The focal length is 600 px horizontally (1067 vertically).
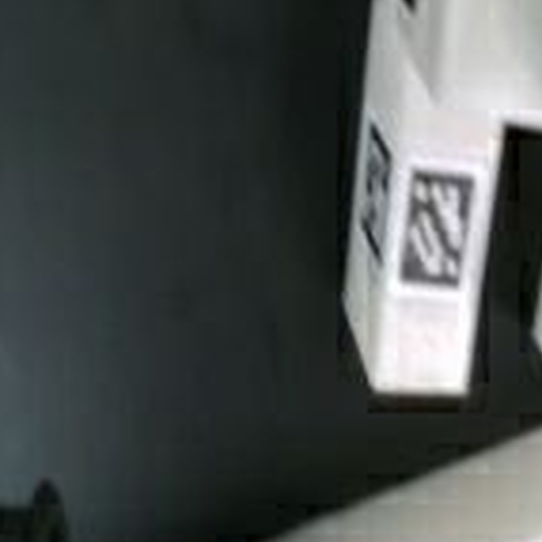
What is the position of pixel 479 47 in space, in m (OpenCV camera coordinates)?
(0.043, -0.026, 0.121)

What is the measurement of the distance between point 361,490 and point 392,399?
0.081ft

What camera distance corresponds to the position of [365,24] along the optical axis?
0.624 ft

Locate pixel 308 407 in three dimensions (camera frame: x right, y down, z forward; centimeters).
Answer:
(1.4, 2.8, 22.3)

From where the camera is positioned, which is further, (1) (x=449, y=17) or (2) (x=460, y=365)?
(2) (x=460, y=365)

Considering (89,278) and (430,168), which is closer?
(430,168)

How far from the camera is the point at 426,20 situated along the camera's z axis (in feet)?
0.440

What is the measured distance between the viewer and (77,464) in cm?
22.8

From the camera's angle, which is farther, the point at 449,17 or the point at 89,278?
the point at 89,278

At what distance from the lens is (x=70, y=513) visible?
0.233 metres

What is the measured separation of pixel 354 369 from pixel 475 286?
0.176 ft

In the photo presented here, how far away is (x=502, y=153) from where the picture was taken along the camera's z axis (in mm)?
201

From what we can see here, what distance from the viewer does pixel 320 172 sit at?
0.662ft

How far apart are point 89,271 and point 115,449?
41 mm

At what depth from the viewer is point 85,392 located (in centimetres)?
22.1

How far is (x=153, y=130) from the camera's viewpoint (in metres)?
0.198

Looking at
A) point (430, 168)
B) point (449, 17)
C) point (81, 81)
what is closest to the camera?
point (449, 17)

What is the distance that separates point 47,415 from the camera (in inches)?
8.76

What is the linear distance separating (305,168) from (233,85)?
29 mm

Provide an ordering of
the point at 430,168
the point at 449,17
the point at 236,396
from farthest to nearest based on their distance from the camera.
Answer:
the point at 236,396 → the point at 430,168 → the point at 449,17

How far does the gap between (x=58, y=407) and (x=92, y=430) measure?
1.3 centimetres

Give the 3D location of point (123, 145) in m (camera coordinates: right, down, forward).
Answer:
(-0.049, -0.023, 0.199)

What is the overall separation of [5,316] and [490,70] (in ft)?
0.554
